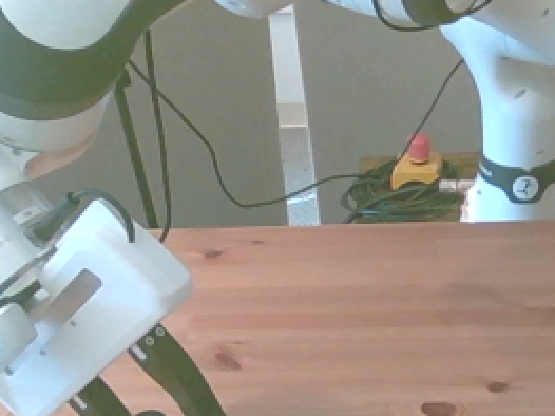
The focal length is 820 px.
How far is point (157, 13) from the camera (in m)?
0.52
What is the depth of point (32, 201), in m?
0.52
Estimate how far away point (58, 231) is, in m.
0.51
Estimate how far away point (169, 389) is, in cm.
52.8
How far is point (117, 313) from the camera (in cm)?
50.0
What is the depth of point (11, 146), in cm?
54.1
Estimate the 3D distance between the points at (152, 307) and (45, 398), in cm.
14.4
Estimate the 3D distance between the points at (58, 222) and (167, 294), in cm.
8.4
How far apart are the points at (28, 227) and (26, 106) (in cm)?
7.6
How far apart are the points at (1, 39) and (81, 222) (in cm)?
10.9
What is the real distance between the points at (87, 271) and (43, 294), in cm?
4.4
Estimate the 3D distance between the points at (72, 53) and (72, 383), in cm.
21.7
